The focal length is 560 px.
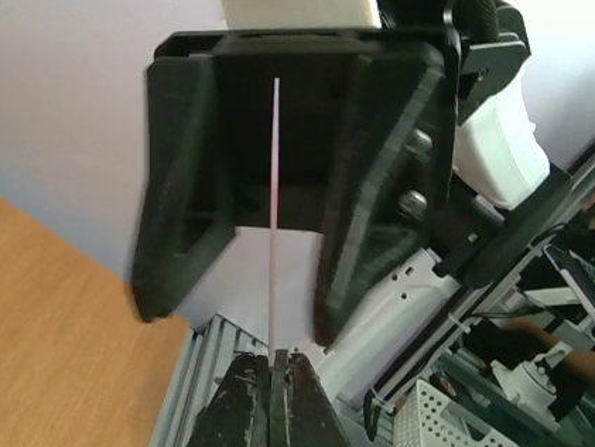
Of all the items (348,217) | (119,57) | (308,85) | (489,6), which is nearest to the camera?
(348,217)

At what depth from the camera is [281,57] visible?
16.4cm

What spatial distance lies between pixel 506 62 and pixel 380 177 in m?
0.17

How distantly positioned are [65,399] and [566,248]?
27.28 inches

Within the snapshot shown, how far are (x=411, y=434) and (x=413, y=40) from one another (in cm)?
78.0

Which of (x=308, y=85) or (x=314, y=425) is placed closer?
(x=314, y=425)

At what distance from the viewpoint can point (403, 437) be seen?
2.838ft

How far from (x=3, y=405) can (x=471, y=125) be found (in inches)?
18.61

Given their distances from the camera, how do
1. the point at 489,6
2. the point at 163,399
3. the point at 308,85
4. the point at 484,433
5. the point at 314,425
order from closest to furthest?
the point at 314,425, the point at 308,85, the point at 489,6, the point at 163,399, the point at 484,433

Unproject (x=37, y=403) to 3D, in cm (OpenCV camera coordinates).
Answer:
(-25.3, 17.5, 53.3)

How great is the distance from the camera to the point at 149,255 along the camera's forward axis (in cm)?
13.0

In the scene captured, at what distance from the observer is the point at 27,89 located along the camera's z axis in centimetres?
73.4

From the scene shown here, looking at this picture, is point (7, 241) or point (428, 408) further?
point (428, 408)

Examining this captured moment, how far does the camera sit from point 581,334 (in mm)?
900

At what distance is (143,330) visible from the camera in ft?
2.39

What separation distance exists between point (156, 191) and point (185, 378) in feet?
2.03

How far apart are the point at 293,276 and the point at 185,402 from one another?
0.840 feet

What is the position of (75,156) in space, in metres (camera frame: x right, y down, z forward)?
(-0.317, -0.096, 0.767)

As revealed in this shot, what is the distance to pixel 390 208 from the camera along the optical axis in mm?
171

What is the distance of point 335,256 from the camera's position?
0.403 feet

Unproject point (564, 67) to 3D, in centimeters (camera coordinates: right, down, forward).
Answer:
(35.3, -20.7, 73.7)

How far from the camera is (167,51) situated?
0.602ft

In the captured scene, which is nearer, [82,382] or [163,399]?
[82,382]
